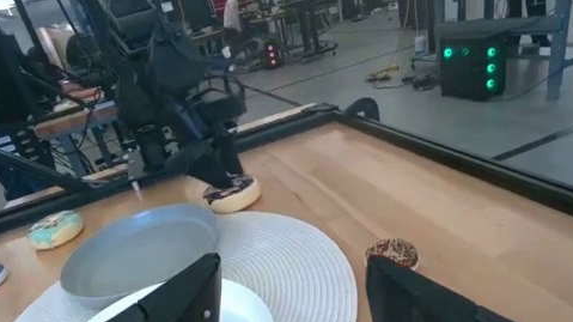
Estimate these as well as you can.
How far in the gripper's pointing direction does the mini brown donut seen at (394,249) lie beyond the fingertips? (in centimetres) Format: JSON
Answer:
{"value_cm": 23.3}
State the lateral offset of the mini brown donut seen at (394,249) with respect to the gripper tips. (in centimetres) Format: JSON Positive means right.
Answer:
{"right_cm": 11.4}
